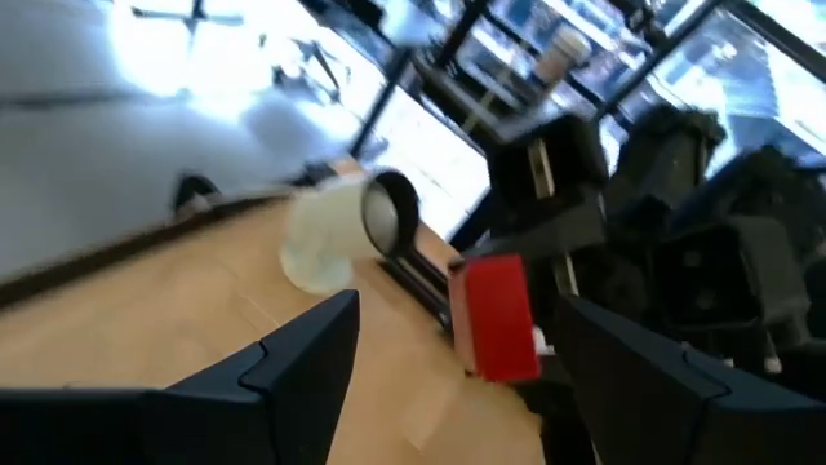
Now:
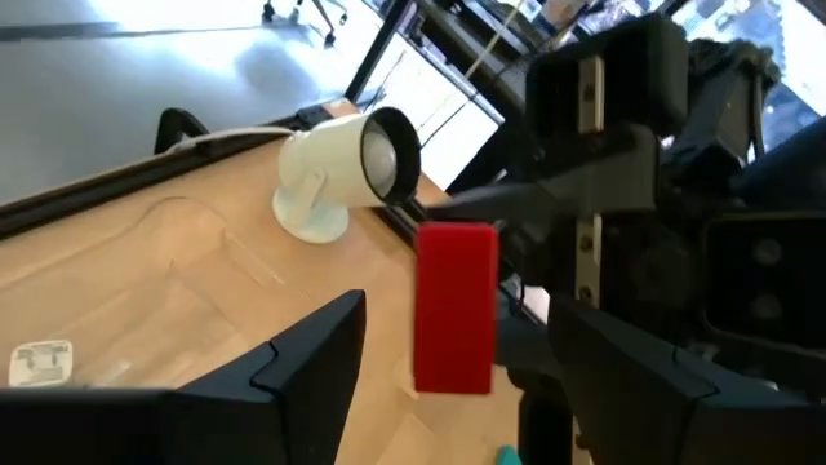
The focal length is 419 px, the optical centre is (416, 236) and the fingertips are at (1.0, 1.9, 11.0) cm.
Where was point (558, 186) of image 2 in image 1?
[535, 236]
